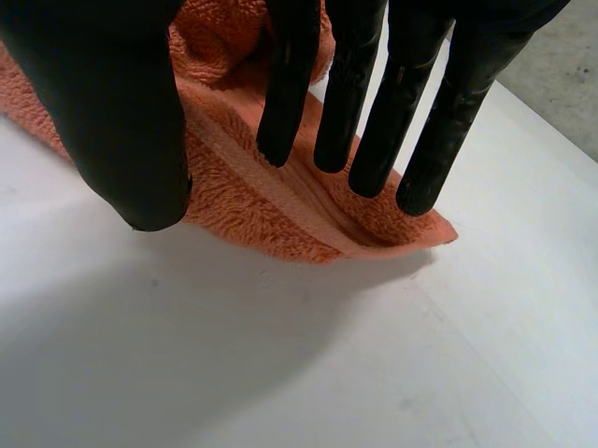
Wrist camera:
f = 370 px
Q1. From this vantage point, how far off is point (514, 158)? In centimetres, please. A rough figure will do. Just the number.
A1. 35

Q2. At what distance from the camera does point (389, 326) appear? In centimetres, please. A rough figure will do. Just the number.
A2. 14

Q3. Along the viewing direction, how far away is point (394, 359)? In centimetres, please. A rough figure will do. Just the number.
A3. 14

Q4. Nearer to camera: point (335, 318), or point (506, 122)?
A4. point (335, 318)

